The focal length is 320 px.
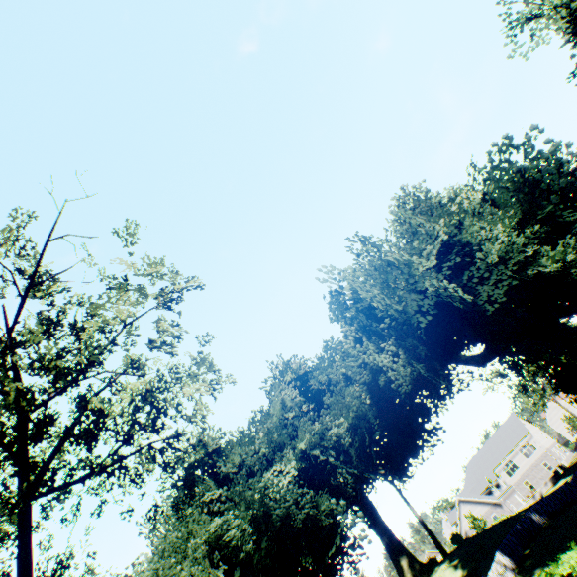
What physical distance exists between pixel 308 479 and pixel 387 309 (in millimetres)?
20886

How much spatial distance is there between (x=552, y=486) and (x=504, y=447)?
15750mm

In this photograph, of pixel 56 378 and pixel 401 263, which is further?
pixel 401 263

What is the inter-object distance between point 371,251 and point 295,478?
76.6 ft

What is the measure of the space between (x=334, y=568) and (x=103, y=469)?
24.0m

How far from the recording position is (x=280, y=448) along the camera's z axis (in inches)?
1301

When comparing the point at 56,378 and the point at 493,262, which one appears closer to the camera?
the point at 56,378

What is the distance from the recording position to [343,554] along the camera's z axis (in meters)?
25.3

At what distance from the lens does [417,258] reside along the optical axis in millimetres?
20242

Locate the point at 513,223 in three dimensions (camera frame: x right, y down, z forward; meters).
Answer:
(13.32, -3.83, 18.34)

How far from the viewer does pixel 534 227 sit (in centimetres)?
1891

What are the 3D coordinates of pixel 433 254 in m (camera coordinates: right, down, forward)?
(8.55, -1.94, 18.22)

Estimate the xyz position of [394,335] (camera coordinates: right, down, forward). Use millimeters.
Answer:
(8246, 3611, 24003)

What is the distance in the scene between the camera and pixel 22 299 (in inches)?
478

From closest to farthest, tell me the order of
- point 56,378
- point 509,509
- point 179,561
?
point 56,378 < point 179,561 < point 509,509

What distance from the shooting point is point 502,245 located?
58.2 feet

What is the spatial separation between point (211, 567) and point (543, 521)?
27.6 m

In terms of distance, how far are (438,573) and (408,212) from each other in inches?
1423

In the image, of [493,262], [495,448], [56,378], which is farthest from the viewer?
[495,448]

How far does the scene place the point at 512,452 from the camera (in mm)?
58610

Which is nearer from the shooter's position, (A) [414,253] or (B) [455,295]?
(B) [455,295]

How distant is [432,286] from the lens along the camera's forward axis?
16090mm

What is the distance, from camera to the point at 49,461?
12504 mm
